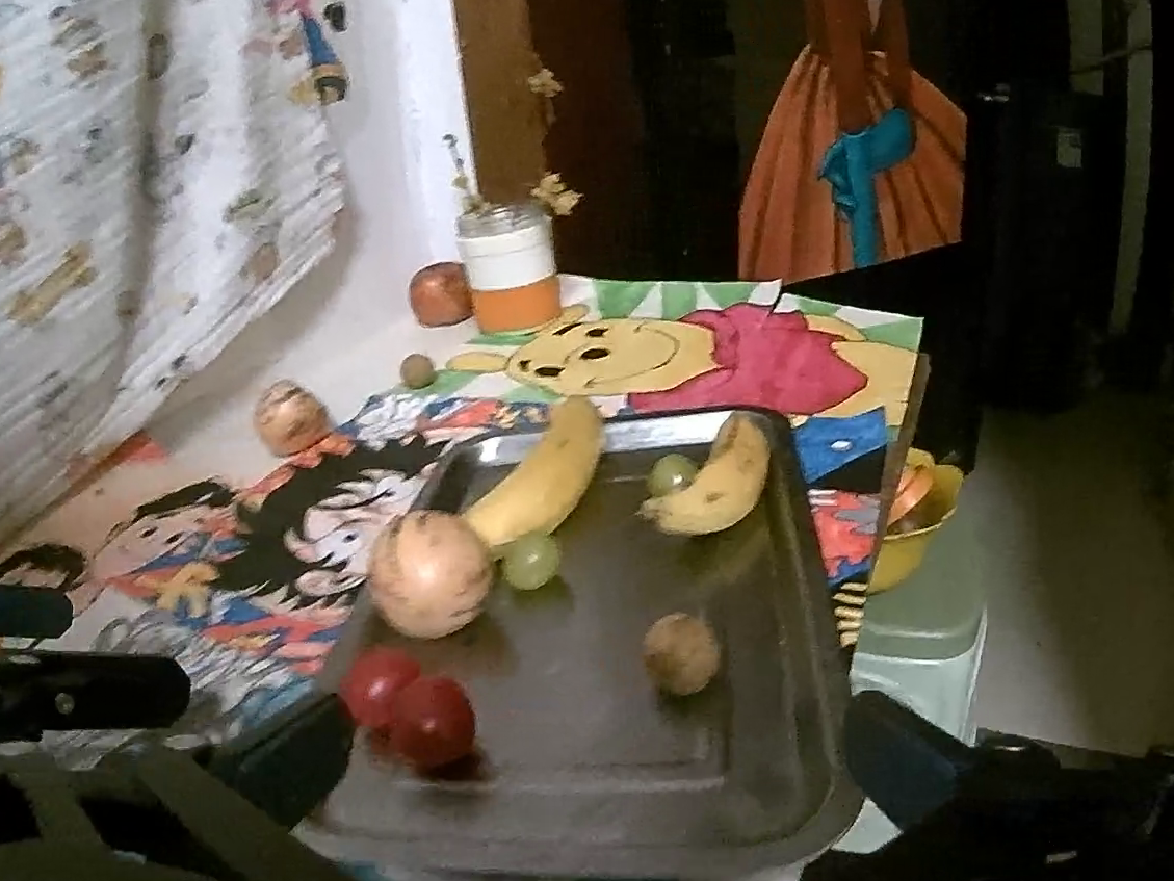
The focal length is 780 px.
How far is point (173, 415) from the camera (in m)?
0.545
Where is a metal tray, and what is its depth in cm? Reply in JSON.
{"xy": [596, 777], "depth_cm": 25.8}
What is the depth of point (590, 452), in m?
0.419
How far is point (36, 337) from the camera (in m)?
0.398
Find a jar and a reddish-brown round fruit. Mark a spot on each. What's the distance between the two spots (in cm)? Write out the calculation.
Jar: at (503, 247), depth: about 63.9 cm
Reddish-brown round fruit: at (434, 726), depth: about 26.5 cm
Gap in the image plane: about 30.3 cm
Depth gap = 63.9 - 26.5 = 37.4 cm
Straight-line distance = sqrt(gap in the image plane^2 + depth gap^2) = sqrt(30.3^2 + 37.4^2) = 48.1 cm
